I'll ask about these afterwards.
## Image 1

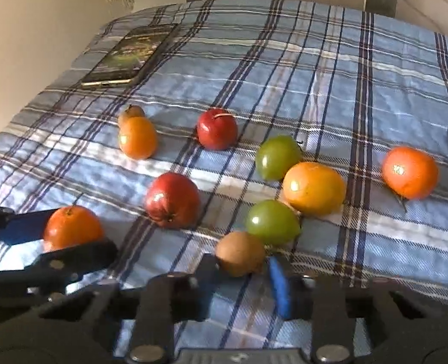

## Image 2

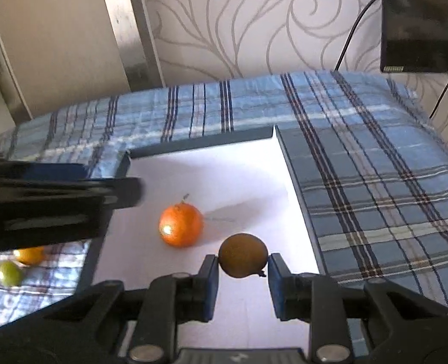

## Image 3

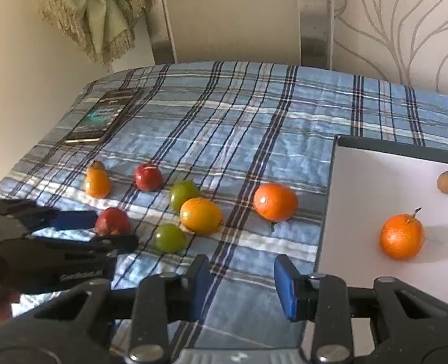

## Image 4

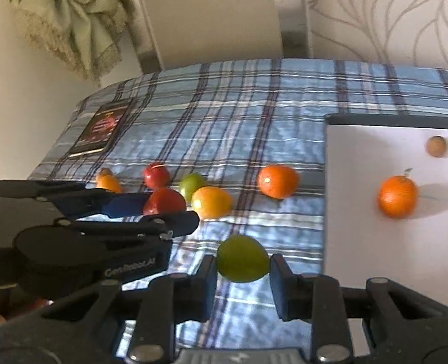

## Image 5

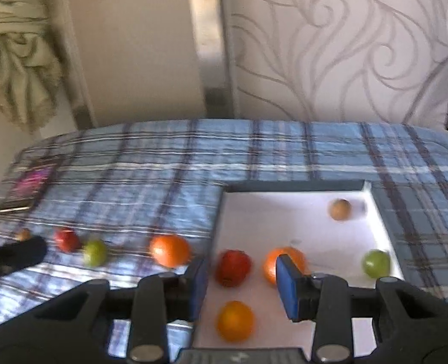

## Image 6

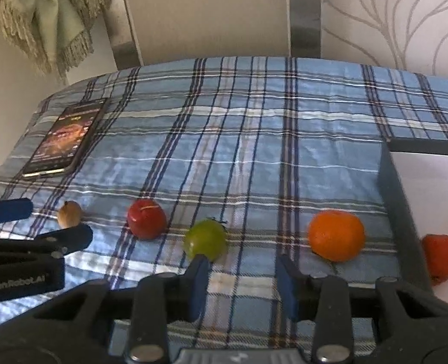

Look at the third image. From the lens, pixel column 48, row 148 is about 18 in away.
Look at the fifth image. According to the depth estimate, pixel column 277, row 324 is 10 in from the camera.
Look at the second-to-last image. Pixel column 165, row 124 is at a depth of 22 in.
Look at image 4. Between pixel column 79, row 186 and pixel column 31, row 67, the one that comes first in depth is pixel column 79, row 186.
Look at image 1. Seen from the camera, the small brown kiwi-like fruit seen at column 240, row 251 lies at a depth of 6 in.
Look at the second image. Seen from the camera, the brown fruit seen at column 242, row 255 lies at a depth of 6 in.
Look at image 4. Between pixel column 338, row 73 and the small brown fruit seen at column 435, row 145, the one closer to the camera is the small brown fruit seen at column 435, row 145.
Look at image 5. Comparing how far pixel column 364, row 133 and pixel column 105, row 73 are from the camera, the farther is pixel column 105, row 73.
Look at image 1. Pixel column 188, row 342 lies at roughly 6 in from the camera.
